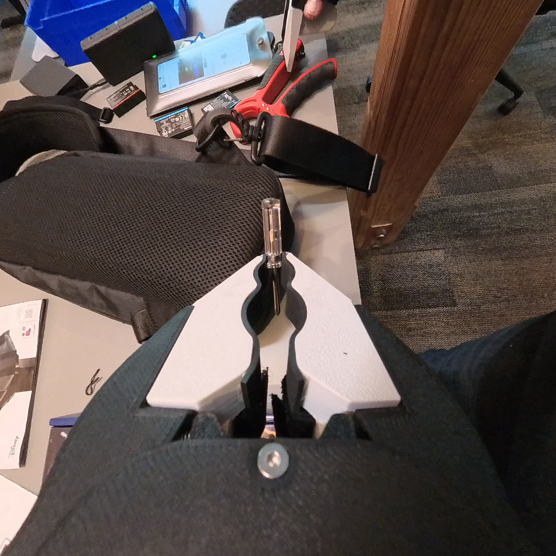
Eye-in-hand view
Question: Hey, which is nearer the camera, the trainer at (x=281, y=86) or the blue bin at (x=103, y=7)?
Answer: The trainer.

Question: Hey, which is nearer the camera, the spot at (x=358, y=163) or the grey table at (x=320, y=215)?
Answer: The spot at (x=358, y=163).

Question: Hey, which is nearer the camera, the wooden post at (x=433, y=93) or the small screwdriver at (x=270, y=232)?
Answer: The small screwdriver.

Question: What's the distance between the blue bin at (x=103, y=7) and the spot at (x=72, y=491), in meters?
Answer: Approx. 0.762 meters.

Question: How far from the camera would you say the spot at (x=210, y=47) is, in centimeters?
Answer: Approx. 44.9 centimeters.

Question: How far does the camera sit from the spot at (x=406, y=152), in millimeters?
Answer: Approx. 623 millimeters.

